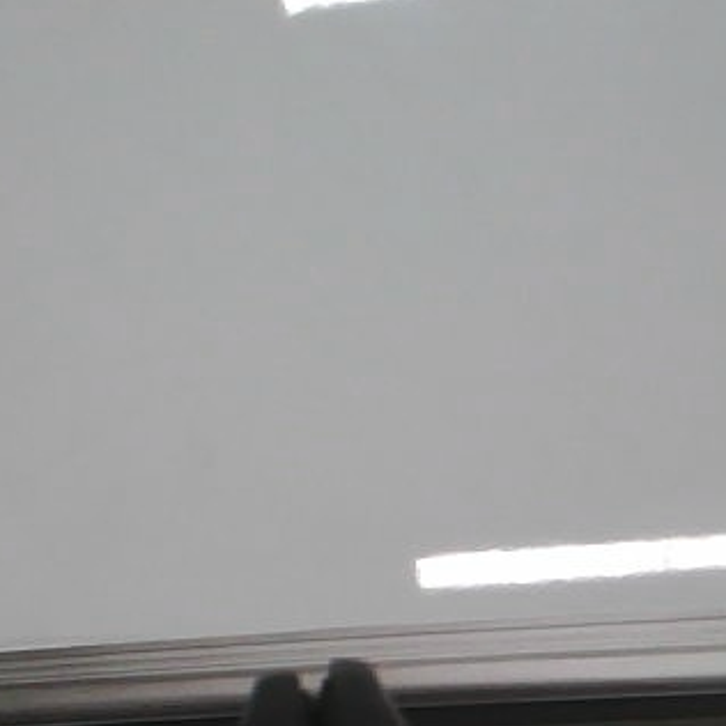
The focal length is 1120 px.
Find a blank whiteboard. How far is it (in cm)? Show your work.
Pixel: (311, 288)
Edge pixels: (310, 17), (310, 628)
Span in pixels = 628 − 17 = 611 px
Actual span ≈ 17.9 cm
Depth = focal length × actual span / span in pixels = 1120 × 17.9 / 611 = 32.8 cm
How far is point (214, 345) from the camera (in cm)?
32.7
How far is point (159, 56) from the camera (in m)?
0.34
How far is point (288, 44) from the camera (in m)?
0.34
